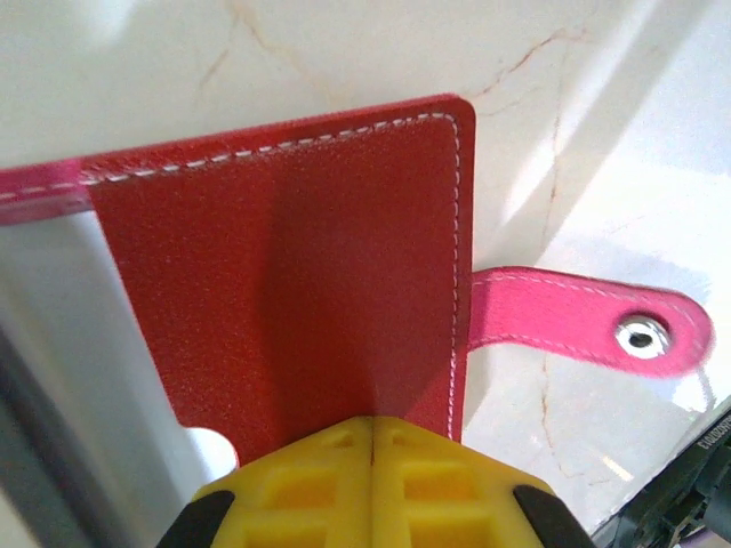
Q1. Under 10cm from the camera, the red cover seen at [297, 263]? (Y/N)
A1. Y

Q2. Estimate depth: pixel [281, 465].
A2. 7.1cm

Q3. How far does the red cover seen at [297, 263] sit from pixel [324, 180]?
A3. 1.3cm

